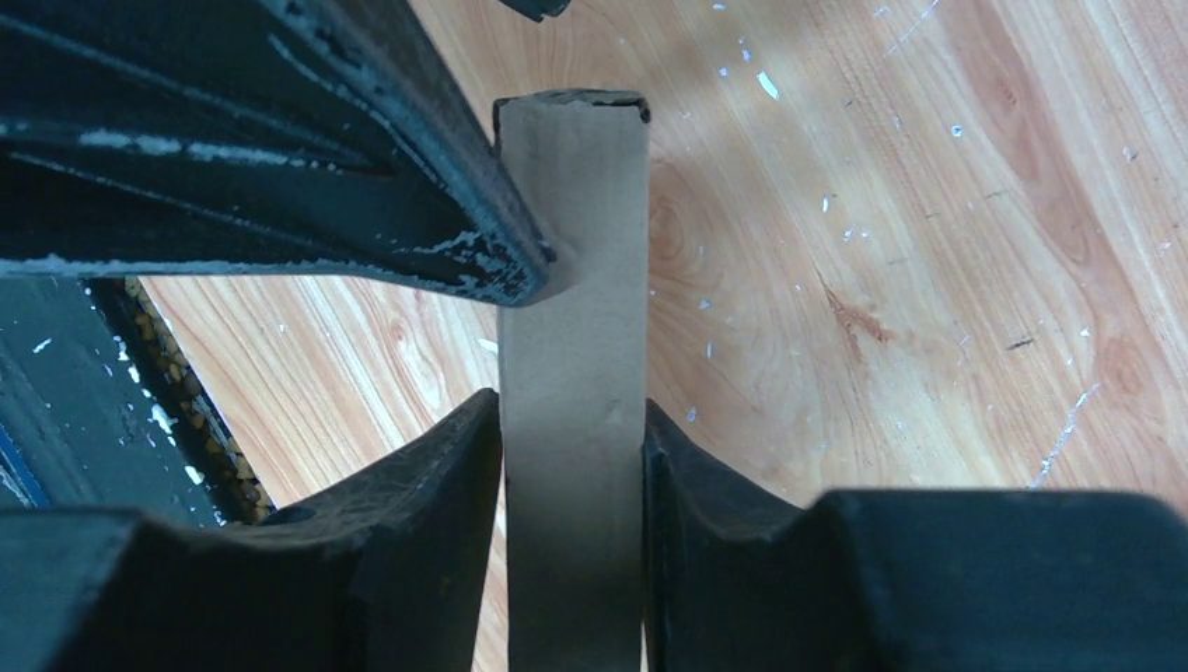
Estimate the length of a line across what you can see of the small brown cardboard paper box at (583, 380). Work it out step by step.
Physical span ≈ 2.5 cm
Opposite edges: (499, 380), (645, 380)
Span in pixels = 645 - 499 = 146 px
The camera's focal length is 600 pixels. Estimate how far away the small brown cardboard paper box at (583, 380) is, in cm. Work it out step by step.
Distance = focal length * physical span / span in pixels = 600 * 2.5 / 146 = 10.3 cm
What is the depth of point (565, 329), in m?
0.102
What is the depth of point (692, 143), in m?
0.178
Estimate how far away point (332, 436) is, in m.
0.206
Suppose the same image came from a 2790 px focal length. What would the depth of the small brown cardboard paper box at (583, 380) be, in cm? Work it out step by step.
Distance = focal length * physical span / span in pixels = 2790 * 2.5 / 146 = 47.8 cm
